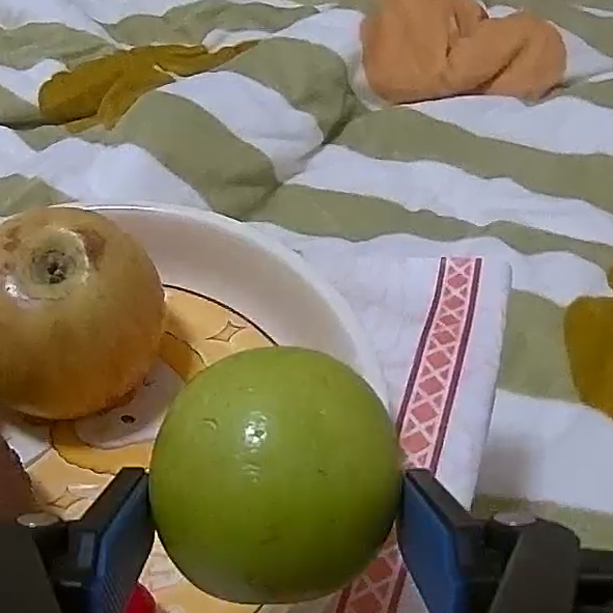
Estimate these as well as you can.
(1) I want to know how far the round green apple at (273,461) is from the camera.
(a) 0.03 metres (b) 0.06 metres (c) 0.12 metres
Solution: (c)
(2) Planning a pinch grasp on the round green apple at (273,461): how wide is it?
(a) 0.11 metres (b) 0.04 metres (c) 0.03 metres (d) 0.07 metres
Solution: (b)
